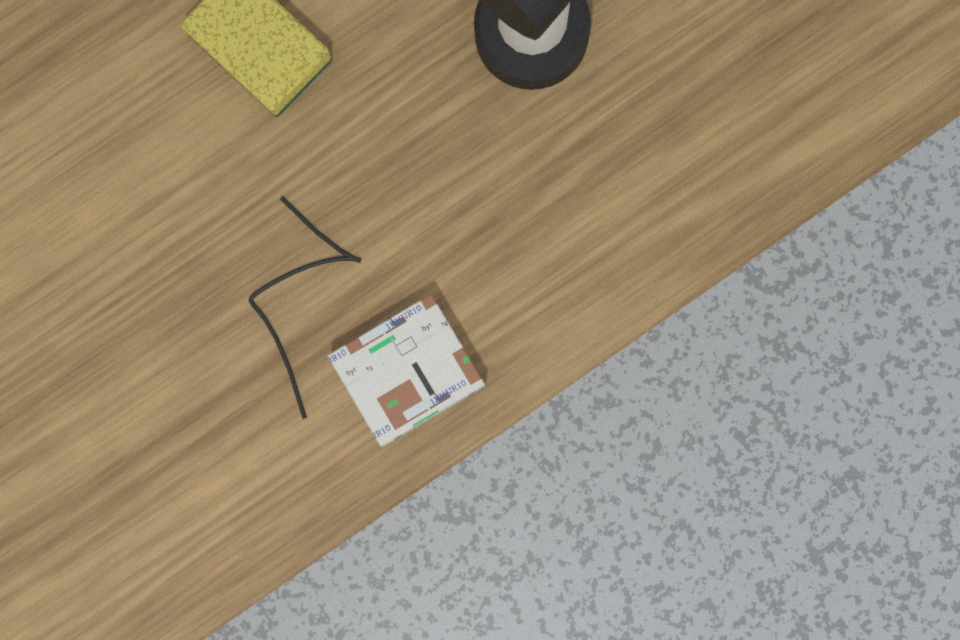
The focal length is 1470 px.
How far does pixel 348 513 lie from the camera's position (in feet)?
3.370

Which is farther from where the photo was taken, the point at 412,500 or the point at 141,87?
the point at 412,500

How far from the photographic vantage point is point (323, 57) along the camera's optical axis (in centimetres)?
103.2

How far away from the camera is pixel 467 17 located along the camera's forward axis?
1057 millimetres

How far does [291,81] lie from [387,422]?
249 millimetres

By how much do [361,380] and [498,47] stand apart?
24.9cm

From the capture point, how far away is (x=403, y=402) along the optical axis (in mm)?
1005

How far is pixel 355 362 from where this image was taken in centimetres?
100.8

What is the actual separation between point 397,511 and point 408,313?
79.0cm

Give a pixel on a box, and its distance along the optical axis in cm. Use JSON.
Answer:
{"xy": [406, 370], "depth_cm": 100.7}

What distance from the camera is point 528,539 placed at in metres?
1.757

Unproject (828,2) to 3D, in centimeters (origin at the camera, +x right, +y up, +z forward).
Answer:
(25.0, 22.8, 105.3)

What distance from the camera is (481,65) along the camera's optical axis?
1054mm

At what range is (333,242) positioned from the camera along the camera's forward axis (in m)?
1.042

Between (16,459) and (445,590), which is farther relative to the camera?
(445,590)

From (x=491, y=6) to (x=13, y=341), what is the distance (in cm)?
41.8

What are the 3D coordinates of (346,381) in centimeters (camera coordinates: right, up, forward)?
(-9.2, -4.2, 100.7)

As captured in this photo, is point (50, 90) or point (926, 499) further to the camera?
point (926, 499)
